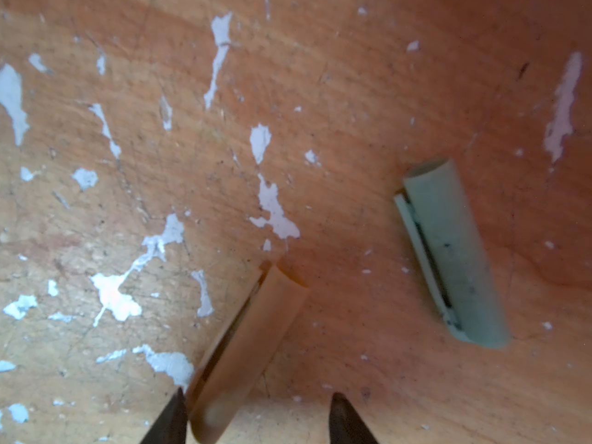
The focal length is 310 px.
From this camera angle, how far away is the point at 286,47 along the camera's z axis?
0.087 metres

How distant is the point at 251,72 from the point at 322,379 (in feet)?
0.310

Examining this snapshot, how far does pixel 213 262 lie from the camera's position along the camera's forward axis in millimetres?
94

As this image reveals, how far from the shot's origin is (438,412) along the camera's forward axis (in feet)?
0.381

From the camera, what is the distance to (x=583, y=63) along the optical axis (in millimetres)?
103

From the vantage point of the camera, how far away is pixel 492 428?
12.1 cm

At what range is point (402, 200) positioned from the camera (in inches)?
3.76

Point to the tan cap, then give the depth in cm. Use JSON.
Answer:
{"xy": [248, 349], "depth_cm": 9.0}

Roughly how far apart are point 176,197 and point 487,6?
0.101 m

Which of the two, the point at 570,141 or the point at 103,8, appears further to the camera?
the point at 570,141

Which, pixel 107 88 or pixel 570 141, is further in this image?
pixel 570 141

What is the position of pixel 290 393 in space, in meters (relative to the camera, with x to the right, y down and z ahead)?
(-0.003, 0.056, 0.105)

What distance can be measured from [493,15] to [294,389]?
0.121m

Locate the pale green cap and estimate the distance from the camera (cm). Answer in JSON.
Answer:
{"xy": [452, 254], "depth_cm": 9.4}

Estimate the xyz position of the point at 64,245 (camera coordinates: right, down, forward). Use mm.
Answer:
(-70, 7, 85)

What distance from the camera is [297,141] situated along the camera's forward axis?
0.092 meters

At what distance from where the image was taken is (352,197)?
9.8 cm
